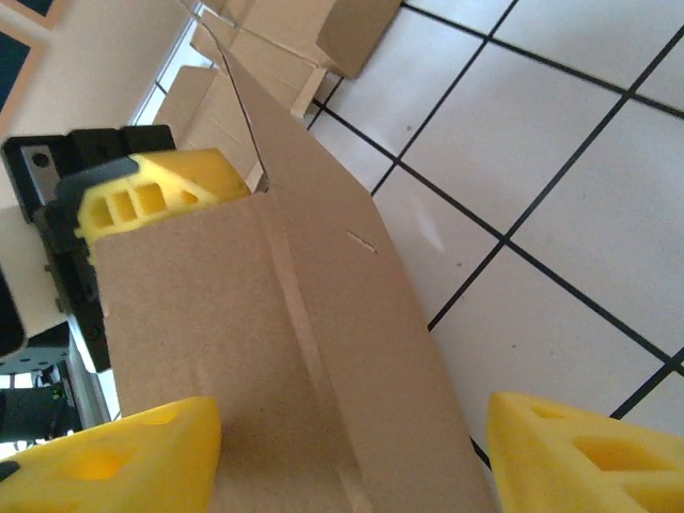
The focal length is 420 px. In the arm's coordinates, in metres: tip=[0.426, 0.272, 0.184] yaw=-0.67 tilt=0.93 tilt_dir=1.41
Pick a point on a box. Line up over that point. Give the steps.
Box: pixel (333, 34)
Spot straight below the gripper: (522, 403)
Gap right in the image ≈ -0.084 m
Gap up in the image ≈ 0.257 m
Image right, in the arm's axes = (cos(yaw), sin(yaw)) = (cos(-0.67), sin(-0.67)) = (0.784, -0.621)
Image up, in the arm's axes = (-sin(yaw), cos(yaw)) = (0.621, 0.784)
Move = gap right × image right + gap up × image up = -0.084 × (0.784, -0.621) + 0.257 × (0.621, 0.784) = (0.094, 0.254) m
New position = tip + move = (0.426, 0.272) + (0.094, 0.254) = (0.520, 0.526) m
Length of the move = √(0.094² + 0.254²) = 0.271 m
Lined up before the move (within 0.02 m)? 0.271 ≥ 0.02, so no
